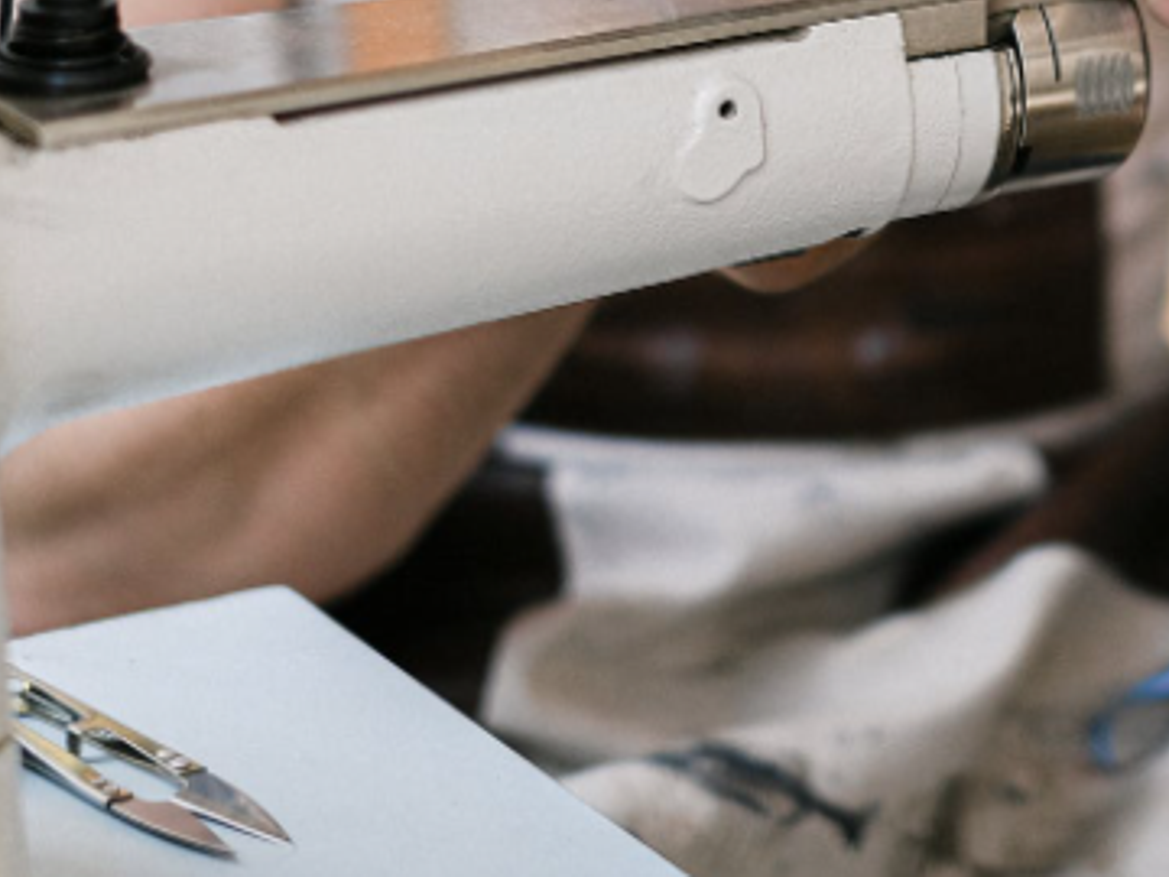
[INFO] the scissors depth estimate (centimetres): 91.8
